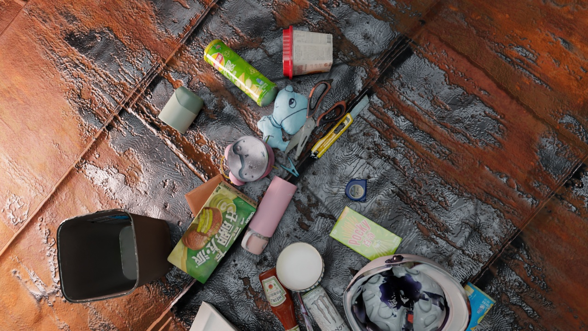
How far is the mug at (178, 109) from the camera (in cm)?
114.3
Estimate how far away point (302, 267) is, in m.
0.99
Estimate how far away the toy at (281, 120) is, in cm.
109.4
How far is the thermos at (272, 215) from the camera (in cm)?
105.3
